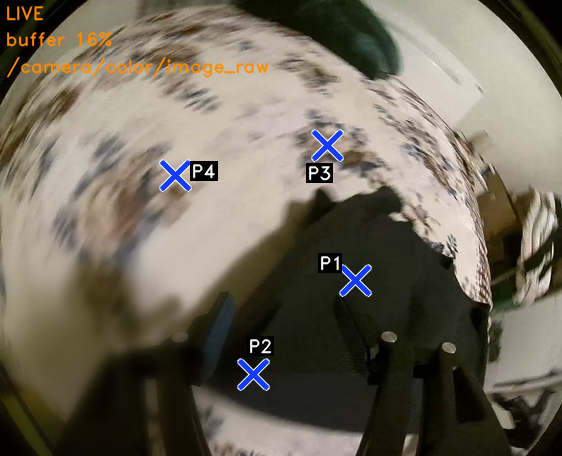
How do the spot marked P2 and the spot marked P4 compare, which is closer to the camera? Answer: Pretty sure it's the spot marked P2.
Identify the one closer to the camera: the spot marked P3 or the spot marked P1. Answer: Going with the spot marked P1.
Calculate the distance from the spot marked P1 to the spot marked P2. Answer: The distance is about 148 mm.
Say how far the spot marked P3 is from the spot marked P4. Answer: It's about 260 mm.
